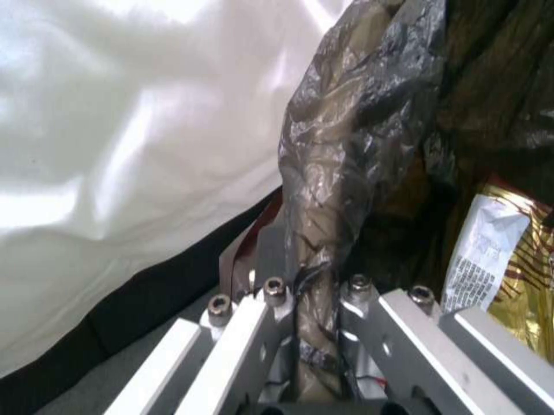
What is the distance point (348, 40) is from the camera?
113 millimetres

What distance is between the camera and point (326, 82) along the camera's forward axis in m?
0.12
